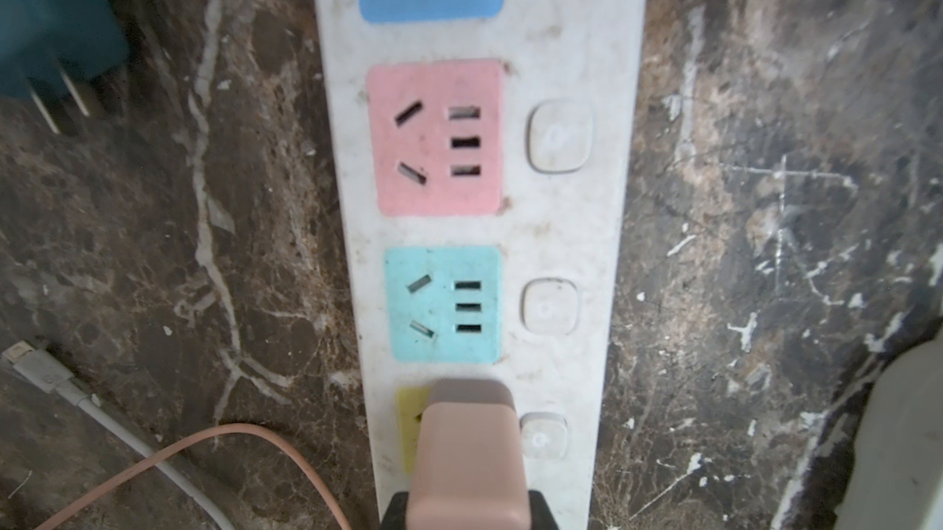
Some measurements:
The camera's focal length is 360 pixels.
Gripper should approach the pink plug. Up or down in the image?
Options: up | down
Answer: up
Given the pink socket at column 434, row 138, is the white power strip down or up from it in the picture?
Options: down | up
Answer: down
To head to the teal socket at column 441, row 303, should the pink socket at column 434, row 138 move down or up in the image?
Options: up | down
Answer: down
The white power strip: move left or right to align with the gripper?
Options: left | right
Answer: left
